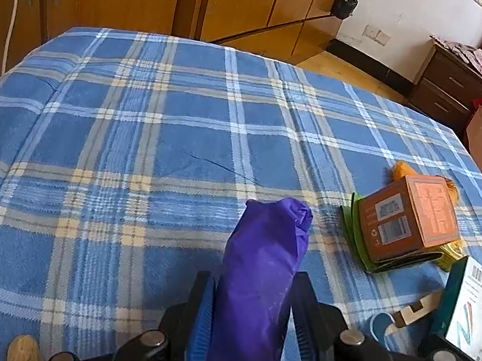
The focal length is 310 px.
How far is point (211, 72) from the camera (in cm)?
28.7
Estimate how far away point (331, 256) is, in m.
0.185
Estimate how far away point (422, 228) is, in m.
0.153
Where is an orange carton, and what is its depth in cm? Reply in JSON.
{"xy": [409, 216], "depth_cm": 15.7}
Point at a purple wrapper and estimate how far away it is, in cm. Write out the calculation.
Location: (267, 246)
Edge pixels: (220, 277), (286, 293)
Apparent size = √((286 - 220)² + (293 - 277)²) = 68 px
Actual size ≈ 2.5 cm
Depth = focal length × actual size / apparent size = 310 × 2.5 / 68 = 11.4 cm
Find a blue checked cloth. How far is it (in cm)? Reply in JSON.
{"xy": [69, 205], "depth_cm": 15.3}
